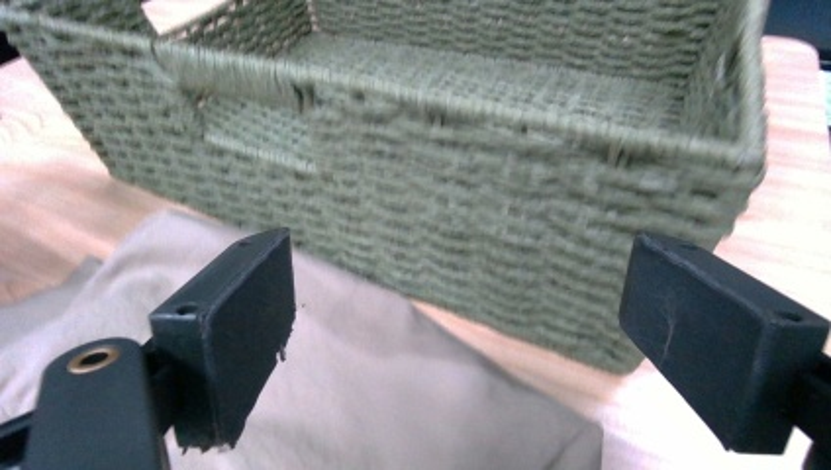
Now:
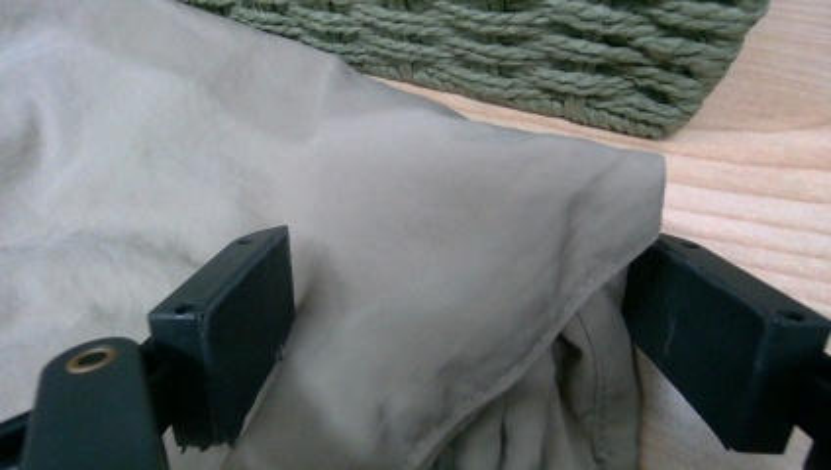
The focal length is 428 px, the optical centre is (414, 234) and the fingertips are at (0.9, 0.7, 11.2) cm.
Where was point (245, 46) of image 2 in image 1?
[347, 285]
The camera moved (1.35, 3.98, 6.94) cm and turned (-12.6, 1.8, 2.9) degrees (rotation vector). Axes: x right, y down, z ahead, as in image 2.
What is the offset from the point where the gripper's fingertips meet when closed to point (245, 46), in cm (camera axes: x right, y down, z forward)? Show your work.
In image 1: (347, 285)
Lens distortion: small
Without the rotation = (347, 285) rotated by (12.6, -1.8, -2.9) degrees = (334, 194)
Shift in y = 194 - 46 = 148 px
Pixels from centre = 194 - 234 = -40 px
Depth = (focal length × move down - pixels from centre × move ahead) / shift = (428 × 3.98 - (-40) × 6.94) / 148 = (1703.44 - (-277.6)) / 148 = 1981.04 / 148 = 13.4 cm
Right of the camera = (x - centre x) × depth / focal length = (245 - 414) × 13.4 / 428 = -5.3 cm
Down from the camera = (y - centre y) × depth / focal length = (46 - 234) × 13.4 / 428 = -5.9 cm
Offset = (right, down, depth) - fingertips = (-5.3, -5.9, 13.4) - (0.9, 0.7, 11.2) = (-6.2, -6.6, 2.2) cm
Would the fingertips close on that exact spot? no
